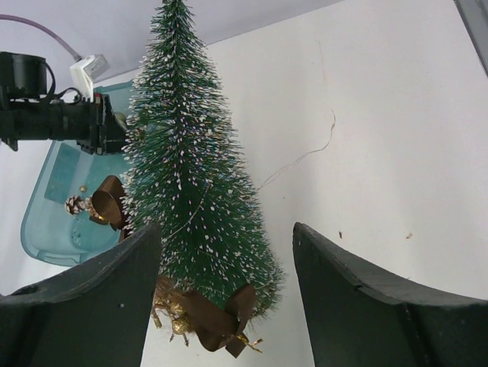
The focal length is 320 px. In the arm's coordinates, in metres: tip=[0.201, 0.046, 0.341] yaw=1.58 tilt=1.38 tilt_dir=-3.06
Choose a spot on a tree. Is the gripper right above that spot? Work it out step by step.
Tree: at (188, 183)
Spot straight below the gripper: (324, 313)
Gap right in the picture ≈ -0.029 m
Gap up in the picture ≈ 0.037 m
Picture right, in the arm's axes = (cos(yaw), sin(yaw)) = (cos(1.58), sin(1.58)) = (-0.009, 1.000)
Picture up, in the arm's axes = (-sin(yaw), cos(yaw)) = (-1.000, -0.009)
Move = gap right × picture right + gap up × picture up = -0.029 × (-0.009, 1.000) + 0.037 × (-1.000, -0.009) = (-0.037, -0.029) m
New position = tip + move = (0.201, 0.046) + (-0.037, -0.029) = (0.164, 0.017) m
Length of the move = √((-0.037)² + (-0.029)²) = 0.047 m
Lined up (within 0.02 m)? 0.047 ≥ 0.02, so no
